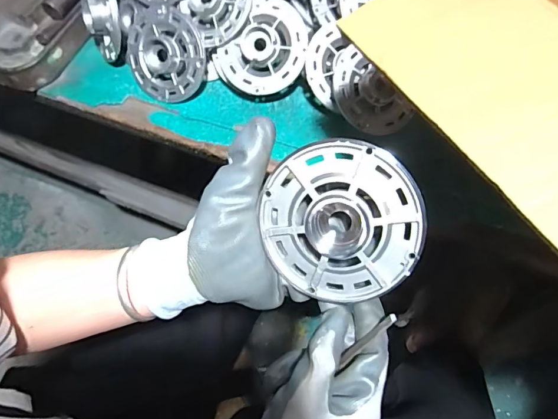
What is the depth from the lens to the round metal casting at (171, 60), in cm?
53.0
